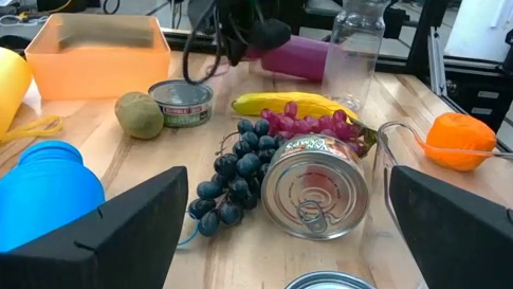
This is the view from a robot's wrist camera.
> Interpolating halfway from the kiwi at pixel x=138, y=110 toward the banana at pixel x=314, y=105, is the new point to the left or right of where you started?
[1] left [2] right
2
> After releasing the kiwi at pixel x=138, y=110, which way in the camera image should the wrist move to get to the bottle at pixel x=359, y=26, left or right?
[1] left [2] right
2
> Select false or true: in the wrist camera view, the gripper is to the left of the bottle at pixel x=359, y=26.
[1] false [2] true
2
